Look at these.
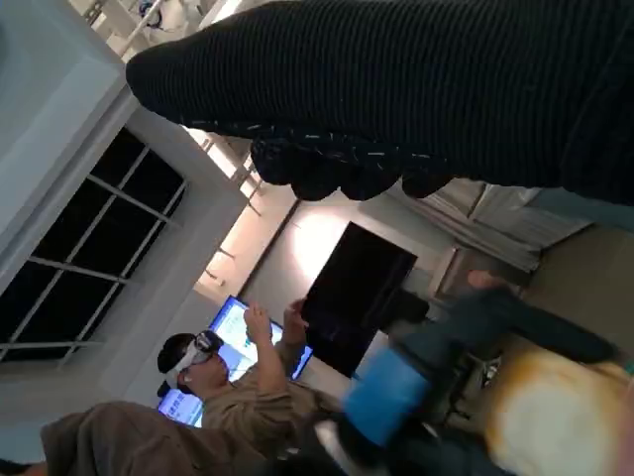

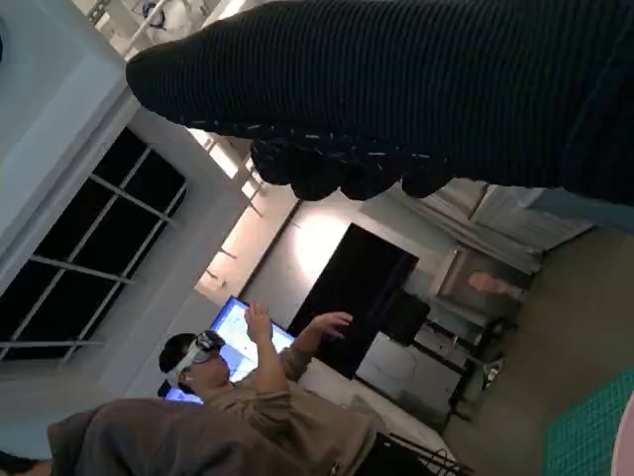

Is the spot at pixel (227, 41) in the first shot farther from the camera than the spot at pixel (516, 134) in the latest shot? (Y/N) Y
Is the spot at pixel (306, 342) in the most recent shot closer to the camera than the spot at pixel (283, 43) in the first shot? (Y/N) N
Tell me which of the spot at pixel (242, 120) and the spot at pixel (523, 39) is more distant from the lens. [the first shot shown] the spot at pixel (242, 120)
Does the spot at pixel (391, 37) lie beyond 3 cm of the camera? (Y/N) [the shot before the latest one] Y
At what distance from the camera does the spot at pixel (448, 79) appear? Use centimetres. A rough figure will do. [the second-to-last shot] 7 cm
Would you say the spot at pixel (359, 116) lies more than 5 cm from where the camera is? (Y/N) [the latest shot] Y
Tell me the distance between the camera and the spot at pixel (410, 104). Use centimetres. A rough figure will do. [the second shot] 7 cm
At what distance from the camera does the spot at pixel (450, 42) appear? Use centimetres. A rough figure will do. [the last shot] 6 cm
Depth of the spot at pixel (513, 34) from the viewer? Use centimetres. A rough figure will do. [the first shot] 7 cm
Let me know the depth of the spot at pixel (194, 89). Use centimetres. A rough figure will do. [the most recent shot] 8 cm
